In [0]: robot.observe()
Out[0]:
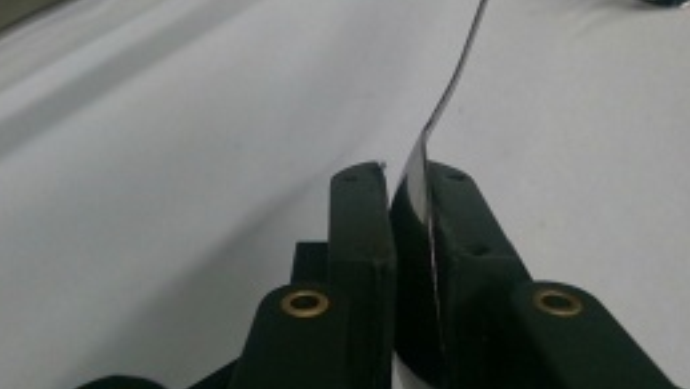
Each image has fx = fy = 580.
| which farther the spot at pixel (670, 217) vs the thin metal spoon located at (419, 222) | The spot at pixel (670, 217). |
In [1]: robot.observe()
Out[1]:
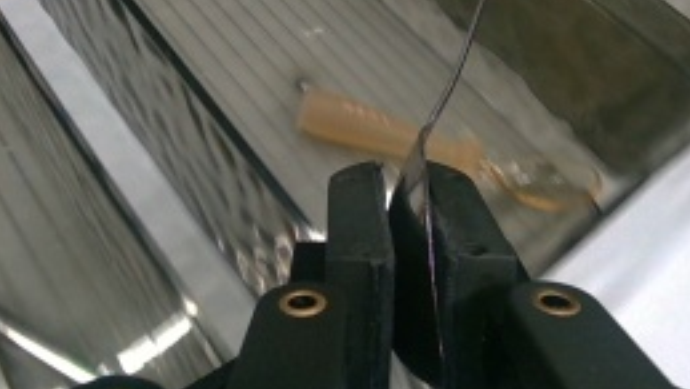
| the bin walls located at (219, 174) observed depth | 17.0 centimetres. |
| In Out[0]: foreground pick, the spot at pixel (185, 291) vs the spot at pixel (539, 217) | The spot at pixel (185, 291). |
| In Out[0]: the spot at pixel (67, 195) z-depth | 13.6 centimetres. |
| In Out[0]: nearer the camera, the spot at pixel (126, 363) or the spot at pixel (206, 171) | The spot at pixel (126, 363). |
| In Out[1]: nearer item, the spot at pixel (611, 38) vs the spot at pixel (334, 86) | The spot at pixel (611, 38). |
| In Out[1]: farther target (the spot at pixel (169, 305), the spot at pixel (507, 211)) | The spot at pixel (507, 211). |
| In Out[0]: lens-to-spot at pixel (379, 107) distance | 16.3 centimetres. |
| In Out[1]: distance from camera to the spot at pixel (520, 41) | 26.4 centimetres. |
